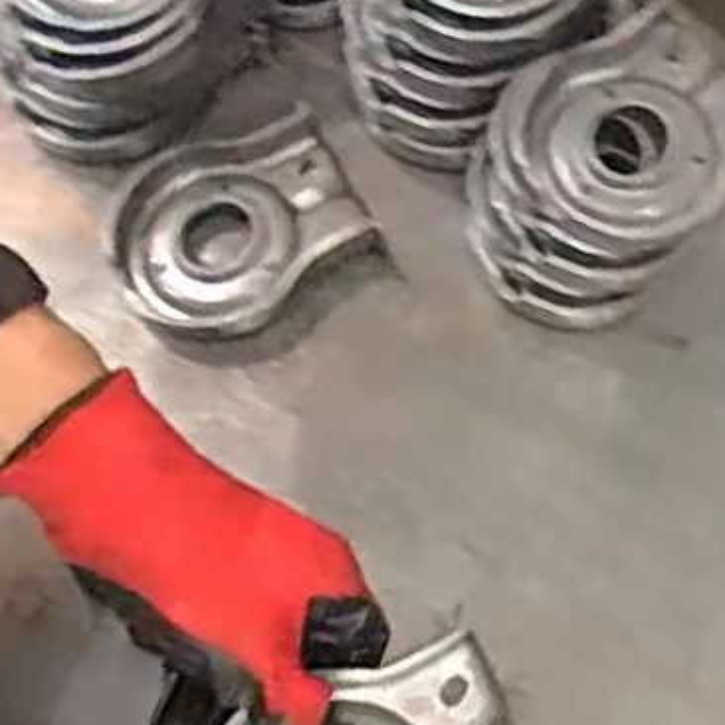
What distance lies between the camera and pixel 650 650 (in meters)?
0.503

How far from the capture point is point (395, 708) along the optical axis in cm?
45.1

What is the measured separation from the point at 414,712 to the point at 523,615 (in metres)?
0.081

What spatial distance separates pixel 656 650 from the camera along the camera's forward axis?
50.2cm

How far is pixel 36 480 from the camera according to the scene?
40.7cm

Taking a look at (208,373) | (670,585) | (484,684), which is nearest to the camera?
(484,684)

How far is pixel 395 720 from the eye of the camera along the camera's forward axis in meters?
0.451

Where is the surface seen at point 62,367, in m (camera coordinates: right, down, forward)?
(-0.095, 0.000, 0.387)

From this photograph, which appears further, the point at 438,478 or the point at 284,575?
the point at 438,478

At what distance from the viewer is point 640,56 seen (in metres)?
0.540

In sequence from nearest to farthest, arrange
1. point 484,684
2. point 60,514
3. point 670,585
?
point 60,514
point 484,684
point 670,585

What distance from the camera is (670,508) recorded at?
52.3 cm

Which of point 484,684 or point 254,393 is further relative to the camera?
point 254,393

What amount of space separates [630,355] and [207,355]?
7.97 inches

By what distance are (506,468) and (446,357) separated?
0.204ft

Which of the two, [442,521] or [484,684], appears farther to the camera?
[442,521]

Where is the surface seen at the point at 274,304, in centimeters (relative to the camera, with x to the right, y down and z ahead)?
(-4.2, -2.9, 57.7)

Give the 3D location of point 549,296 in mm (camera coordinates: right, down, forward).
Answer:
(89, -31, 546)

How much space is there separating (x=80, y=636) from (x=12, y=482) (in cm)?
14.1

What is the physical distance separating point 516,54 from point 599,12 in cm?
9.8

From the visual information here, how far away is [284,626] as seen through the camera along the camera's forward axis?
0.411 metres

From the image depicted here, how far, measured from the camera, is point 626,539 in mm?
519
